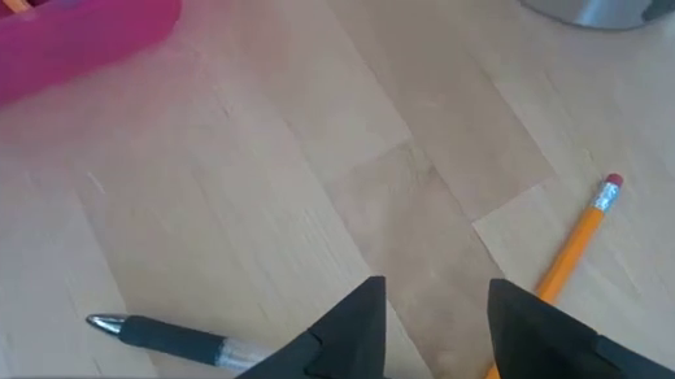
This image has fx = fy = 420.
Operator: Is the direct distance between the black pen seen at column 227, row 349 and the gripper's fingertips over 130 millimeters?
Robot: nope
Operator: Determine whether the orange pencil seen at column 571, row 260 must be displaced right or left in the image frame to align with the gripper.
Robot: left
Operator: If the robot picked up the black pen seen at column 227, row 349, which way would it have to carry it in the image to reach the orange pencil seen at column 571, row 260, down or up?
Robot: up
